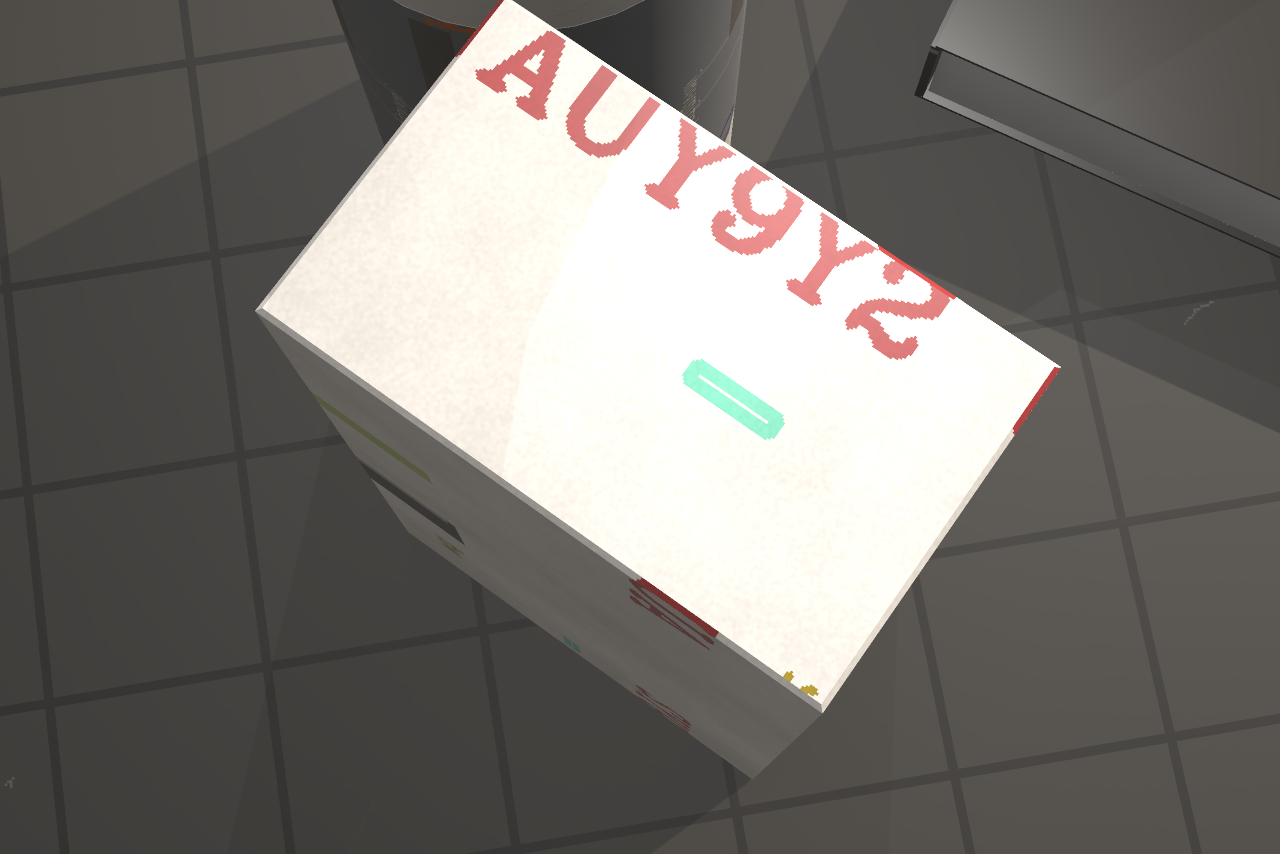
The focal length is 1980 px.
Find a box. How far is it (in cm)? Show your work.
Pixel: (646, 385)
Edges: (351, 190), (914, 578)
Size in the image = √((914 − 351)² + (578 − 190)²) = 684 px
Real size ≈ 9.1 cm
Distance = focal length × real size ÷ size in the image = 1980 × 9.1 ÷ 684 = 26.3 cm
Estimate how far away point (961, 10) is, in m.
0.431
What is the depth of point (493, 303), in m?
0.264
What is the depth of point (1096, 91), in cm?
42.6
